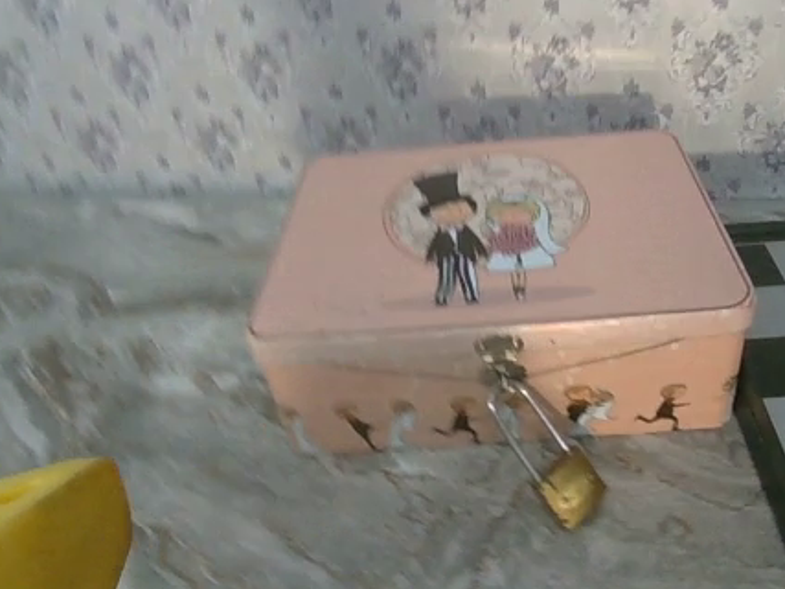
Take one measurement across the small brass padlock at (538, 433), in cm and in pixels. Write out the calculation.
Physical size ≈ 9.7 cm
Edges: (483, 338), (588, 518)
Size in the image = √((588 − 483)² + (518 − 338)²) = 208 px
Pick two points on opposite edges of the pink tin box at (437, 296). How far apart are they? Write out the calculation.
Physical size ≈ 24.0 cm
Edges: (253, 310), (745, 274)
Size in the image = √((745 − 253)² + (310 − 274)²) = 493 px
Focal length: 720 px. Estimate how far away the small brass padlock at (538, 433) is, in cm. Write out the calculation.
Distance from the camera = focal length × physical size ÷ size in the image = 720 × 9.7 ÷ 208 = 33.6 cm
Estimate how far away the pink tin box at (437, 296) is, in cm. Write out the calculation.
Distance from the camera = focal length × physical size ÷ size in the image = 720 × 24.0 ÷ 493 = 35.1 cm
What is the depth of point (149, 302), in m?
0.503
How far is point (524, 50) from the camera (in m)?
0.533
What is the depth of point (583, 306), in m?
0.337
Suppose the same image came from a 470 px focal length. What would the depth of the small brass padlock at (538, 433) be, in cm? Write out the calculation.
Distance from the camera = focal length × physical size ÷ size in the image = 470 × 9.7 ÷ 208 = 21.9 cm
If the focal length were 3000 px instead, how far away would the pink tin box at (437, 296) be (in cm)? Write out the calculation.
Distance from the camera = focal length × physical size ÷ size in the image = 3000 × 24.0 ÷ 493 = 146.0 cm
